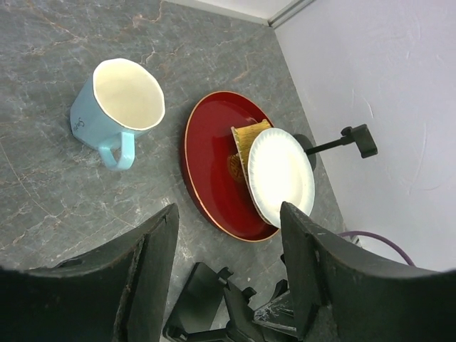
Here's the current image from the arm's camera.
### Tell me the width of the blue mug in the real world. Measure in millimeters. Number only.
78

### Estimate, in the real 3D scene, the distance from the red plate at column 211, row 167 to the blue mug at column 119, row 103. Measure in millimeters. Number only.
205

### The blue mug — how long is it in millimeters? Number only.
114

